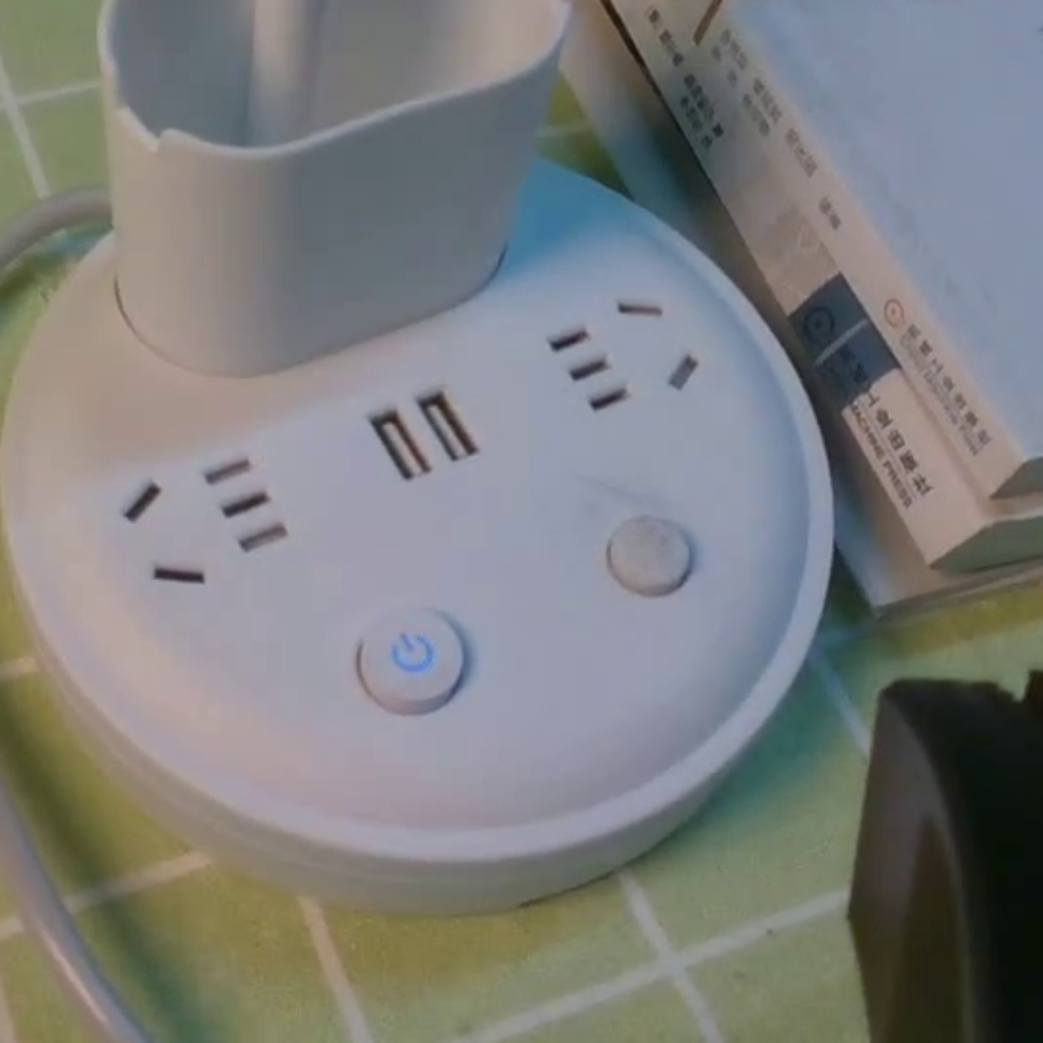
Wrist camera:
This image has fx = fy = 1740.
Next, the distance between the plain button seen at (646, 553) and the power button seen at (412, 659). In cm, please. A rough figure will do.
Around 4 cm
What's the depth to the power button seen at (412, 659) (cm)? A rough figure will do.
Around 26 cm
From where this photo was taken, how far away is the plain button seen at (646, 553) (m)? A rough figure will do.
Around 0.27 m
